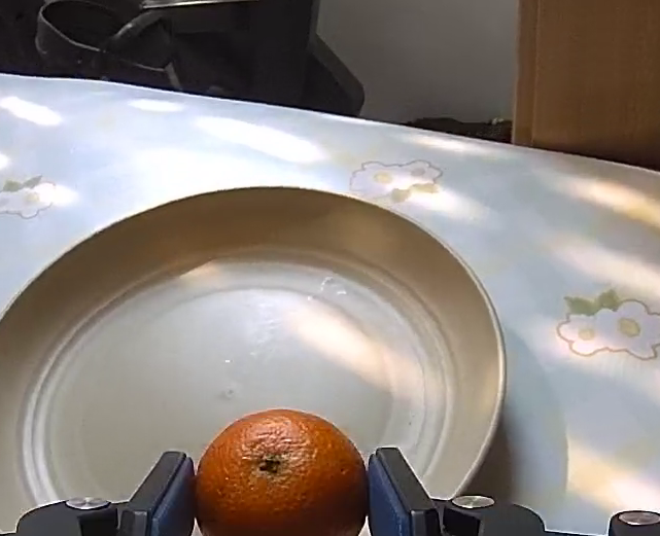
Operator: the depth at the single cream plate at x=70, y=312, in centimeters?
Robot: 31.4 centimeters
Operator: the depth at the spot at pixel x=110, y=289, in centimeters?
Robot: 32.5 centimeters
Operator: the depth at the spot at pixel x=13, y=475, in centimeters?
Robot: 25.2 centimeters
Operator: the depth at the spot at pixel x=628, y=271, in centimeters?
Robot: 31.9 centimeters
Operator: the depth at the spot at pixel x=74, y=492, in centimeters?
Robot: 25.5 centimeters
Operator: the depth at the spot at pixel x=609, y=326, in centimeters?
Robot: 29.7 centimeters
